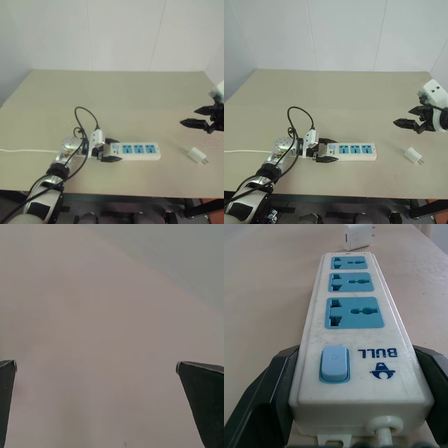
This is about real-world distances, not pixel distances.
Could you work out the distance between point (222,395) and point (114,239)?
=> 12.5in
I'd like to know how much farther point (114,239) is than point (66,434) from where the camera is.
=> 4.9in
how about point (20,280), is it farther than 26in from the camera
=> no
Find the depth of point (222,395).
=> 3.1in
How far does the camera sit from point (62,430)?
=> 9.3in
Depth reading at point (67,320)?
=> 11.4in
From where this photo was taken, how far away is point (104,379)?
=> 10.6in
